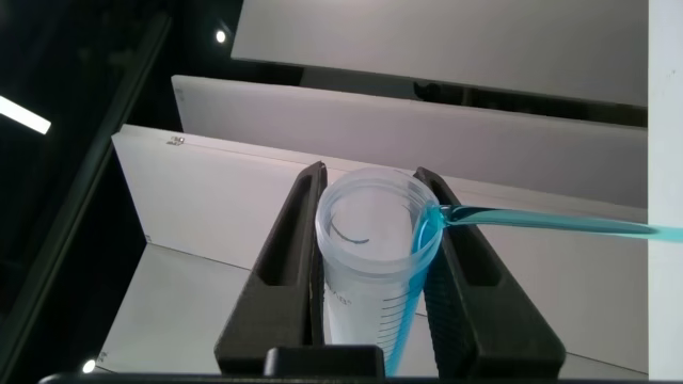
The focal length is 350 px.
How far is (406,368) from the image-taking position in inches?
36.07

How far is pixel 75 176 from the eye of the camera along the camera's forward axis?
3.04 metres

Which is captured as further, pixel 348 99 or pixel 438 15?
pixel 438 15

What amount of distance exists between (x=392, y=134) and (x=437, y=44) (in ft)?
1.88

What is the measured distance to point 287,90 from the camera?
3.524ft

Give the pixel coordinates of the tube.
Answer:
(367,266)

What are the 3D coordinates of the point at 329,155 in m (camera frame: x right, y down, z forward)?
(-0.020, -0.116, 1.129)

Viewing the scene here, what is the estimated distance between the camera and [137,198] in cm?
114.8

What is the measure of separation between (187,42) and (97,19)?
73.8cm

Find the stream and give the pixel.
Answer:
(555, 223)

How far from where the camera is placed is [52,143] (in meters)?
2.84

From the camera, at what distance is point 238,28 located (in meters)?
1.58

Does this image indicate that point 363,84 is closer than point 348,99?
No

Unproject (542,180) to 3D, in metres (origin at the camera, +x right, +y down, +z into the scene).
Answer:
(0.572, -0.028, 0.946)

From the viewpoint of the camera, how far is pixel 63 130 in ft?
9.47

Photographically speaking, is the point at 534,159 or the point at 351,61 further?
the point at 351,61

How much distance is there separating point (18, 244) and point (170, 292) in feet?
8.45

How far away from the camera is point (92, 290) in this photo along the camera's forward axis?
298.9 cm

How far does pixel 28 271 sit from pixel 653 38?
396.4 cm
